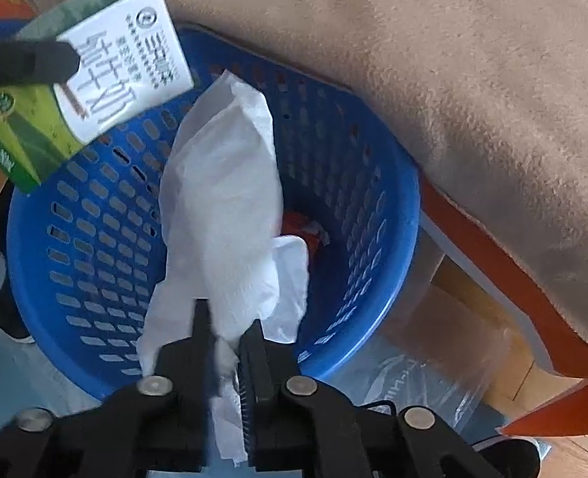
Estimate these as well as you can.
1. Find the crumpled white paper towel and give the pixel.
(222, 212)
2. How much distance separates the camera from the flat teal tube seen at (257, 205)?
not in the image
